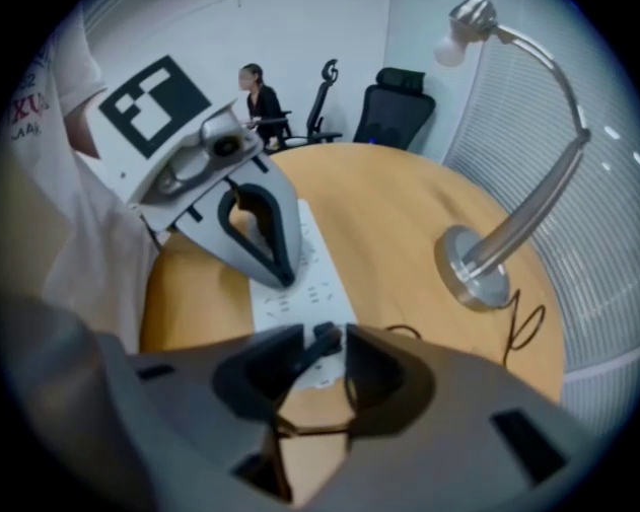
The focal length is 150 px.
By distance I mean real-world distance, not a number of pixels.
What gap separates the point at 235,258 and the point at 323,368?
12.4 centimetres

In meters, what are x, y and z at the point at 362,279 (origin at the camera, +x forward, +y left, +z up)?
(0.187, -0.054, -0.030)

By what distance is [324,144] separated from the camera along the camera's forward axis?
0.459 meters

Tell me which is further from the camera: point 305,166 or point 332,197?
point 305,166

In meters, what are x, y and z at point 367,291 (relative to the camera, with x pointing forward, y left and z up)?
(0.179, -0.058, -0.044)

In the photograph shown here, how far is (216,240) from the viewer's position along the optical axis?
0.323 feet

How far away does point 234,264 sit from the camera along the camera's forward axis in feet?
0.356

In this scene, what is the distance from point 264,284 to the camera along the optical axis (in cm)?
12.4

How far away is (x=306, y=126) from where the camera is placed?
40.55 inches

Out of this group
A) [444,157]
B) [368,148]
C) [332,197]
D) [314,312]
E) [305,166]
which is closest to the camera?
[314,312]

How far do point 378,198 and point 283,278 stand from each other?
25.9 cm

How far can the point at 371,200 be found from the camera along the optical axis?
0.928 ft

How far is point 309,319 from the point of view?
0.454 feet

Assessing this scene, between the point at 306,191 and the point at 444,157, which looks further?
the point at 444,157

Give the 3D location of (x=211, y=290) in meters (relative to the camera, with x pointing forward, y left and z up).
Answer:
(0.174, 0.142, -0.046)

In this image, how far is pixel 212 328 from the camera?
148 millimetres

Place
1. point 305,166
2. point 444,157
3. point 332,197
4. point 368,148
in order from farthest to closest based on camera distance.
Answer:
point 444,157 → point 368,148 → point 305,166 → point 332,197

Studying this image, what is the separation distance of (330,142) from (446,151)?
2.512ft

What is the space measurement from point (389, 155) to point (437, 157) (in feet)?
1.836

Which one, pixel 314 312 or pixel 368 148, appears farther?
pixel 368 148

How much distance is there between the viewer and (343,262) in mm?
201

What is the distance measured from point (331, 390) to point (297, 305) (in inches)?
3.56

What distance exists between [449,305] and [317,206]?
261 mm
